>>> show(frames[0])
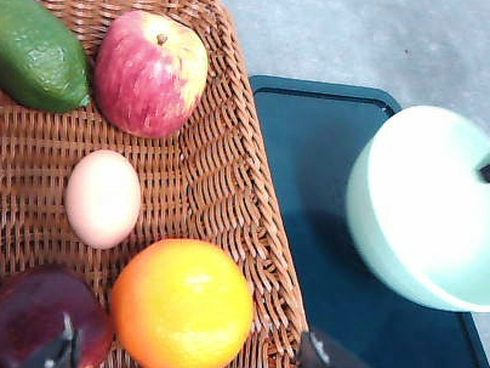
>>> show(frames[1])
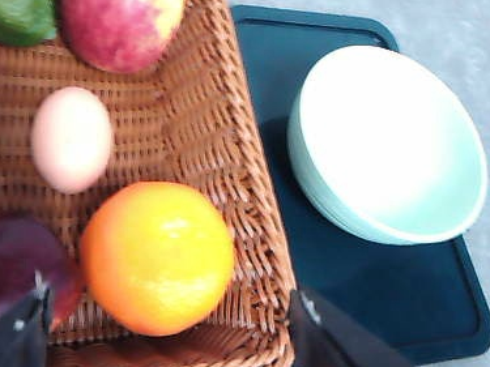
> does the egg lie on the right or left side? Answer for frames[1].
left
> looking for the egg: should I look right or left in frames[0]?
left
